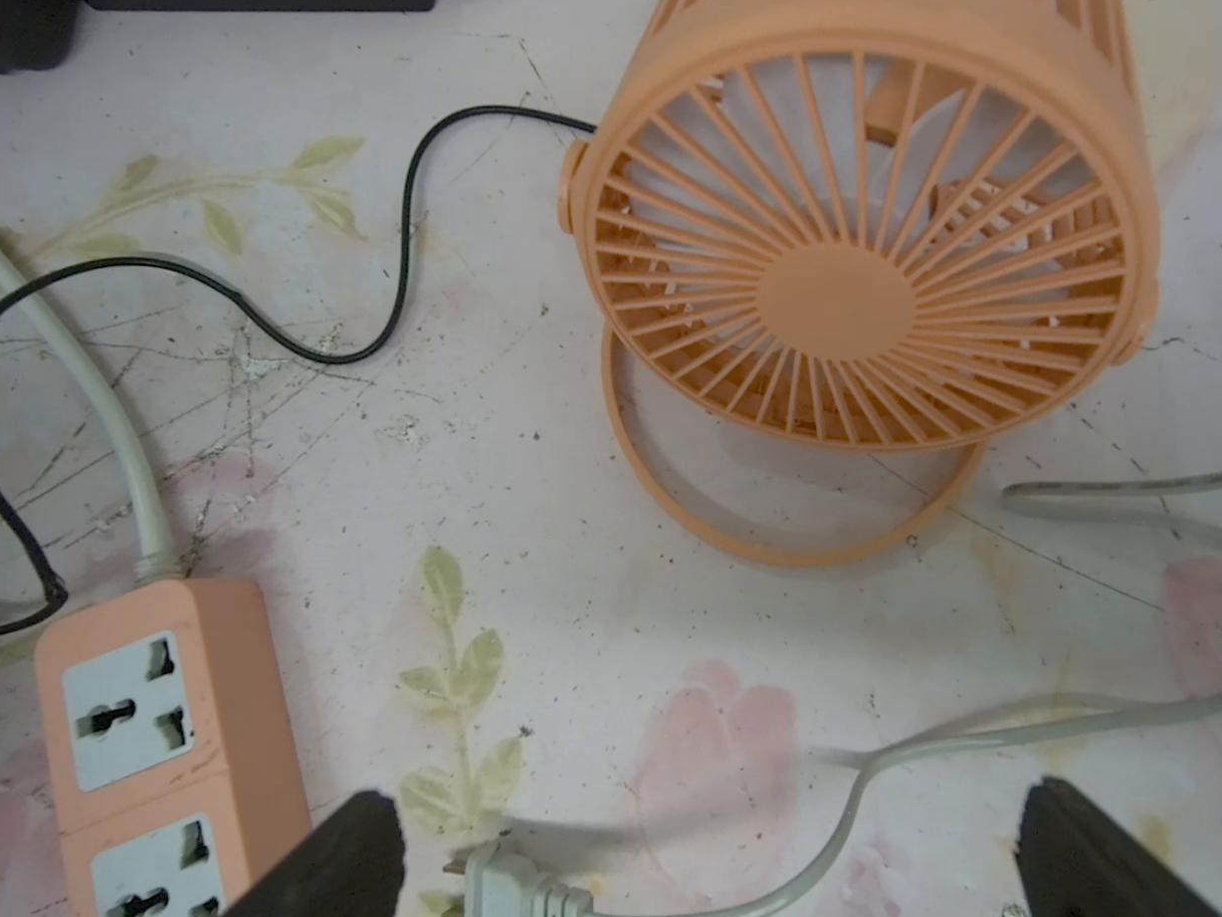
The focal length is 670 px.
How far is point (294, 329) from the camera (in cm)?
24.9
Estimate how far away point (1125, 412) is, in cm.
23.9
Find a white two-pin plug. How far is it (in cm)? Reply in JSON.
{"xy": [516, 906], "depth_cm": 19.4}
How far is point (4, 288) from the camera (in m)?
0.251
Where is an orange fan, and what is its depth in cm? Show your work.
Pixel: (862, 196)
Endpoints: (586, 270), (1142, 129)
Span in pixels = √((1142 − 586)² + (270 − 129)²) = 574 px
Real span ≈ 11.8 cm
Depth = focal length × real span ÷ span in pixels = 670 × 11.8 ÷ 574 = 13.8 cm
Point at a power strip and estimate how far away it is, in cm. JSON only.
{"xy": [158, 682], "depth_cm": 19.7}
